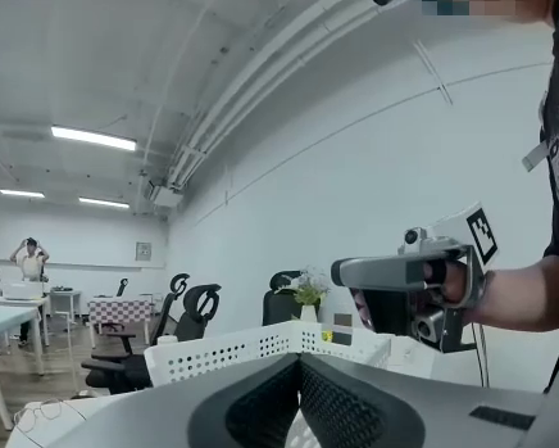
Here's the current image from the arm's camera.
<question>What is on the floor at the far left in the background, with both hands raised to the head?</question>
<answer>A standing person</answer>
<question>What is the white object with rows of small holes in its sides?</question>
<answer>It is a plastic basket.</answer>
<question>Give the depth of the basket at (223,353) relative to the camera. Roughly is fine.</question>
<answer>31 cm</answer>
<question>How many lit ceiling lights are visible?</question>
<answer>Three</answer>
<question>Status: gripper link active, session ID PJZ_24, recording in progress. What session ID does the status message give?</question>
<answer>PJZ_24</answer>
